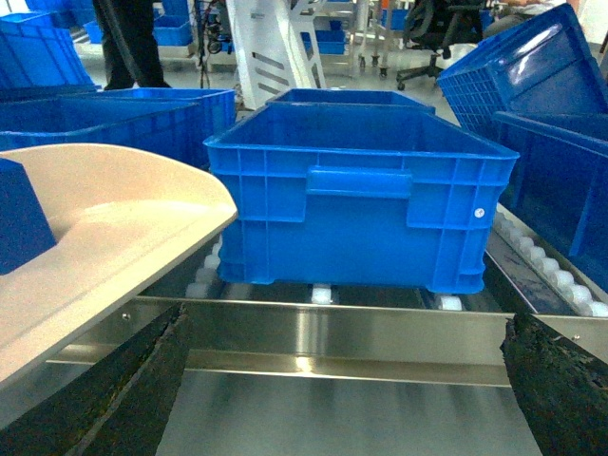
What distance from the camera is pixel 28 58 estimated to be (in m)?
0.986

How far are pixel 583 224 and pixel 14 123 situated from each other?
0.959 meters

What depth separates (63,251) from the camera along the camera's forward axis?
286mm

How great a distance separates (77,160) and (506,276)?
46.3cm

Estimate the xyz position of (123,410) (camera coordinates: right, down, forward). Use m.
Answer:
(-0.035, 0.033, 0.070)

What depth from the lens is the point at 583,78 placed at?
2.559 ft

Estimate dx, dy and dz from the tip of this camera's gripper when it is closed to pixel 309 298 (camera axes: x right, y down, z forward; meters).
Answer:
(-0.012, 0.051, 0.343)

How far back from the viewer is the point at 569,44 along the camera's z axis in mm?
771

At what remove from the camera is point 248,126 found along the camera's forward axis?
0.559 m

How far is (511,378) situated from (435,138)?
61.1 cm

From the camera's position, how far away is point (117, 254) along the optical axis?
0.928 feet

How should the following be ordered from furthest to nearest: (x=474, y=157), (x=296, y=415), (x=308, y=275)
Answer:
(x=296, y=415) → (x=308, y=275) → (x=474, y=157)

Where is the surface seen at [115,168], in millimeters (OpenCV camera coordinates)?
(-172, -59, 331)

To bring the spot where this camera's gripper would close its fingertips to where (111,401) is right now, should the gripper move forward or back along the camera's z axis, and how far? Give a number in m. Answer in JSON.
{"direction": "back", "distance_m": 0.034}

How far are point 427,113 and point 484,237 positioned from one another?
1.302 feet

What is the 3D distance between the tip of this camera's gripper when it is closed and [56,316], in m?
0.193

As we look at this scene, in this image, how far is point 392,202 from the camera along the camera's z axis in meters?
0.390

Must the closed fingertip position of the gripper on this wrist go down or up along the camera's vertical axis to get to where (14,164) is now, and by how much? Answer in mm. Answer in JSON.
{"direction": "up", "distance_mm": 71}

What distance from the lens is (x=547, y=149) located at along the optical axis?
0.596m

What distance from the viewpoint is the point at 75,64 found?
1153mm

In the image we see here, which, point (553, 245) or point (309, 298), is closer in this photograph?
point (309, 298)

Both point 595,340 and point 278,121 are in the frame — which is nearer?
point 595,340

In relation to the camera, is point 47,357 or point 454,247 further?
point 454,247

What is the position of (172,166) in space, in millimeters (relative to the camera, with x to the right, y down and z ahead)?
(-121, -60, 330)

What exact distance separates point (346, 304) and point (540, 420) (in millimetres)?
386

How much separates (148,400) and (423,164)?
0.344 meters

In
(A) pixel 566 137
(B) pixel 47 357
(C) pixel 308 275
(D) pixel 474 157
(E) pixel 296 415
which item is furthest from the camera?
(E) pixel 296 415
